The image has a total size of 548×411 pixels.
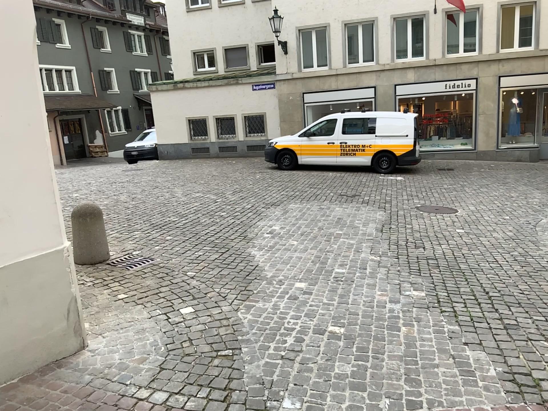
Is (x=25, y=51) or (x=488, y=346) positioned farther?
(x=488, y=346)

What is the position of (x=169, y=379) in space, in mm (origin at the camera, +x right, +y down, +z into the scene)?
(-625, 1080, 2842)

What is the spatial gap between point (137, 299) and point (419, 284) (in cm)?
270

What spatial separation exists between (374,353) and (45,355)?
2211 millimetres

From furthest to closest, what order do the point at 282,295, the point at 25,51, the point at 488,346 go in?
the point at 282,295
the point at 488,346
the point at 25,51

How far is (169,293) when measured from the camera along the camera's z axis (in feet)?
14.0

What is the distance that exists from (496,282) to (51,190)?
4.09 meters

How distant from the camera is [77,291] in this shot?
3189mm

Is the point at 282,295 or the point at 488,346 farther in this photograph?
the point at 282,295

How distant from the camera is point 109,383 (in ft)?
9.22

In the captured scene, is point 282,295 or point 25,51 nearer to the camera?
point 25,51

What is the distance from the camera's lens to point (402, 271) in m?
4.87

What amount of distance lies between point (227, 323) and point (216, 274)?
1218mm

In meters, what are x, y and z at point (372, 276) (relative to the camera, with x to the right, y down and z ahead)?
(1.07, 0.73, 4.73)

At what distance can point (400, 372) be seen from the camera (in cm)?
288

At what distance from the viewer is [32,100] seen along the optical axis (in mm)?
2844

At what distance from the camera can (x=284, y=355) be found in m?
3.12

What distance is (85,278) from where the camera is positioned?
4.74 meters

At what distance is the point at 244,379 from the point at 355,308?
4.64ft

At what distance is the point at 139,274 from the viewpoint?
4.83 m

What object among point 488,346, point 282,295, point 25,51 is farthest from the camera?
point 282,295

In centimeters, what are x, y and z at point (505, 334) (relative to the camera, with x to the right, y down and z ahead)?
(177, 96, 341)

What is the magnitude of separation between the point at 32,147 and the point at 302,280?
276cm
